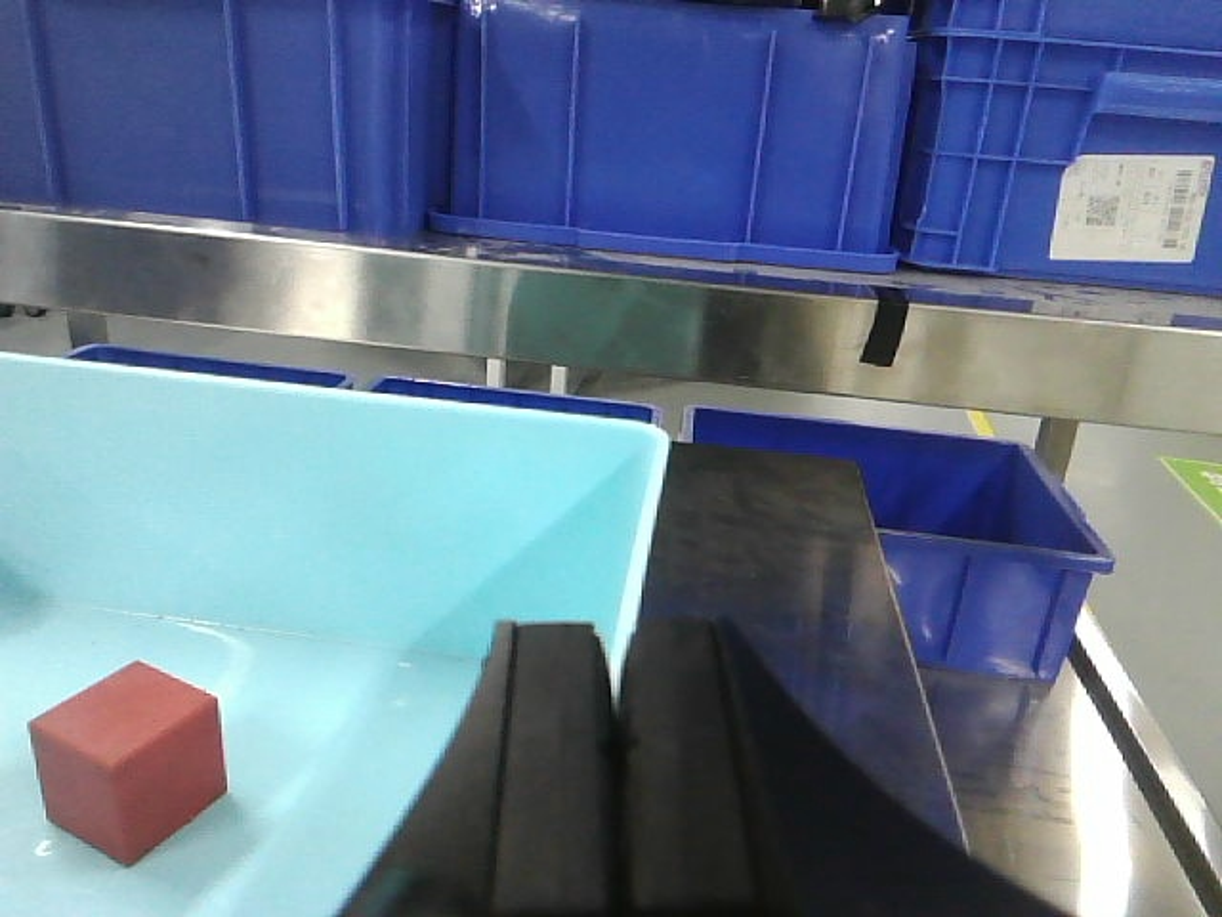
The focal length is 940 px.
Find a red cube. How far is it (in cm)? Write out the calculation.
Location: (128, 759)
Edge pixels: (90, 687), (176, 831)
Size in the image = √((176 - 90)² + (831 - 687)²) = 168 px
Physical size ≈ 4.7 cm
Distance from the camera = focal length × physical size / size in the image = 940 × 4.7 / 168 = 26.3 cm
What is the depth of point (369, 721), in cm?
31.6
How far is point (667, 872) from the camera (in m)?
0.072
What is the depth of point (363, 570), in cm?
34.5
